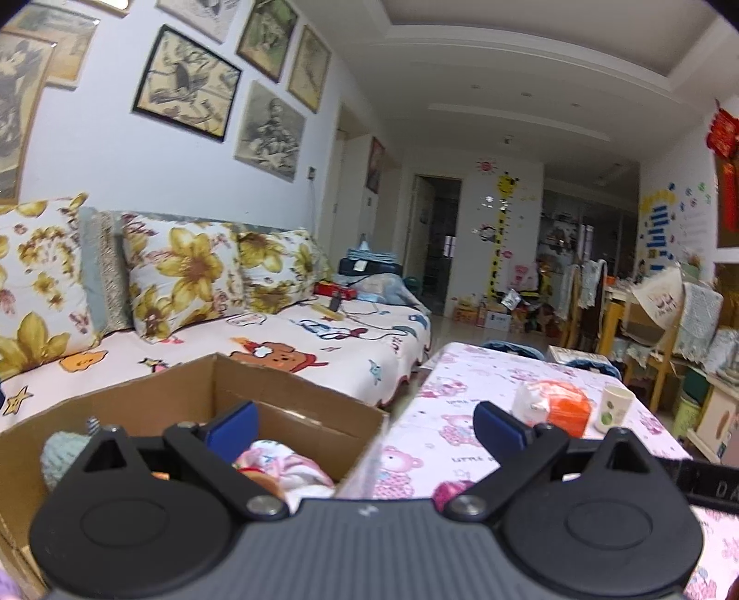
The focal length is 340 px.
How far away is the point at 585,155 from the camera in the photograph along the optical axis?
277.2cm

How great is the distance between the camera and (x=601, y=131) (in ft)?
7.205

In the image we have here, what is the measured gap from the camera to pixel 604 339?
1.780 metres

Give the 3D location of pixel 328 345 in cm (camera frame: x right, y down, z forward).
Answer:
(-12.5, 6.8, 111.8)

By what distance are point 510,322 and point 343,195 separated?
222.1 cm

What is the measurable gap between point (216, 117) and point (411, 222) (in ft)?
10.618

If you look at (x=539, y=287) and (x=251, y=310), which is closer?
(x=251, y=310)

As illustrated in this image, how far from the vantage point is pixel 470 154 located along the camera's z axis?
3562 millimetres

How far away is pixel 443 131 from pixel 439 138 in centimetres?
19.8

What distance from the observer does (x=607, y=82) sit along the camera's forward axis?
148.2 centimetres

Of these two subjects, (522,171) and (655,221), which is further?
(522,171)

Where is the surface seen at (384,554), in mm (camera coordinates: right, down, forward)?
(3, 37, 47)

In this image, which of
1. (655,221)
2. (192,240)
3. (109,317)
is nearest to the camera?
(109,317)

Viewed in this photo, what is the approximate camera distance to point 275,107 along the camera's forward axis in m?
1.490

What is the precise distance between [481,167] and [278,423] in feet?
13.201

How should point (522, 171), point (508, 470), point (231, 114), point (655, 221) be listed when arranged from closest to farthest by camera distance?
point (508, 470)
point (231, 114)
point (655, 221)
point (522, 171)

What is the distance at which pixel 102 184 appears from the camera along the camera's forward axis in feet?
2.582

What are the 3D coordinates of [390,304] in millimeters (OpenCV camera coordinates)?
(131, -112, 1889)

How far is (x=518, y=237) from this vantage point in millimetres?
3623

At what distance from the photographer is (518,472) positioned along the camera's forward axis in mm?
71

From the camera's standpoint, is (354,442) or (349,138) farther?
(349,138)

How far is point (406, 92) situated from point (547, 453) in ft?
10.226

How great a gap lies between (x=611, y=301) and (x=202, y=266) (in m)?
2.140
